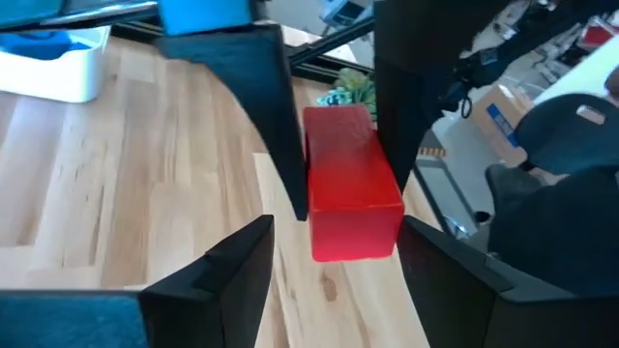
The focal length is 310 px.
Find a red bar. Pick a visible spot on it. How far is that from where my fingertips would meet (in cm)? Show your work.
Where the fingertips would meet: at (340, 231), depth ≈ 11.0 cm
Red bar: at (355, 198), depth ≈ 10.0 cm
Ahead = object depth − fingertip depth = 10.0 − 11.0 = -1.0 cm
Right of the fingertips ≈ 0.4 cm
Down from the fingertips ≈ -1.2 cm
Distance = √(ahead² + right² + down²) = √((-1.0)² + 0.4² + (-1.2)²) = 1.6 cm
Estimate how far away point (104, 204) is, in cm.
32.5
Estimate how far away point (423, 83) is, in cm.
9.4
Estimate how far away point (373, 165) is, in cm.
10.9
